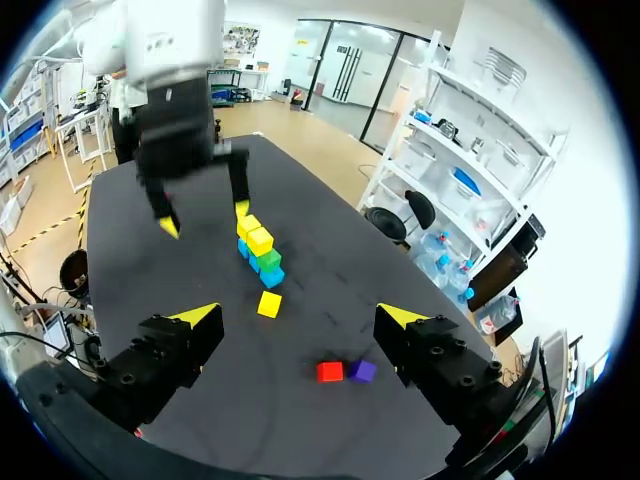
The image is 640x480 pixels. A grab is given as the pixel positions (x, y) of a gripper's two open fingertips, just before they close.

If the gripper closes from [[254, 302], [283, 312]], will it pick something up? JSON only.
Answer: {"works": true}

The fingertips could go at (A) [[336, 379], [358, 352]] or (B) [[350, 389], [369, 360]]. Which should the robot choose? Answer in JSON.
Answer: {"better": "B", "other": "slips"}

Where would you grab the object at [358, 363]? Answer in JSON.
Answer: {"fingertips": [[356, 356], [359, 389]]}

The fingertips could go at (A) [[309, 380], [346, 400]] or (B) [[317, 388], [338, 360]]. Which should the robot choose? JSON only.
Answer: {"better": "B", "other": "slips"}

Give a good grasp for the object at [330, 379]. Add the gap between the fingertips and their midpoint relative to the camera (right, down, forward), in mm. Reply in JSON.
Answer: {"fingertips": [[325, 356], [329, 389]], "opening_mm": 57, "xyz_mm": [33, 219, 275]}

